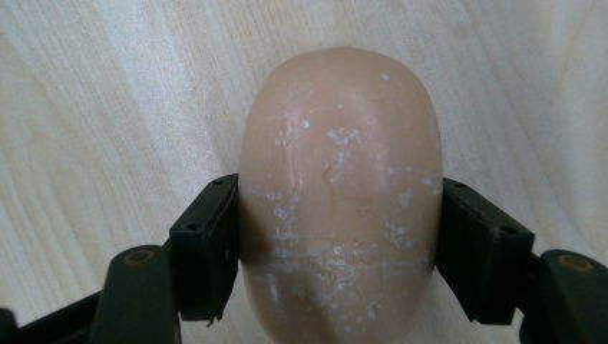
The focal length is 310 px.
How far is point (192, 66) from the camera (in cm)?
10.2
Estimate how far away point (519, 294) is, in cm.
6.8
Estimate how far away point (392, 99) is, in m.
0.07
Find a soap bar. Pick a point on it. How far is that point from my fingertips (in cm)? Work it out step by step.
Where the fingertips would meet: at (328, 189), depth ≈ 11.2 cm
Soap bar: at (340, 178), depth ≈ 6.8 cm
Forward = object depth - fingertip depth = 6.8 - 11.2 = -4.4 cm
Right of the fingertips ≈ -0.1 cm
Down from the fingertips ≈ -0.5 cm
Total distance = √(forward² + right² + down²) = √((-4.4)² + (-0.1)² + (-0.5)²) = 4.4 cm
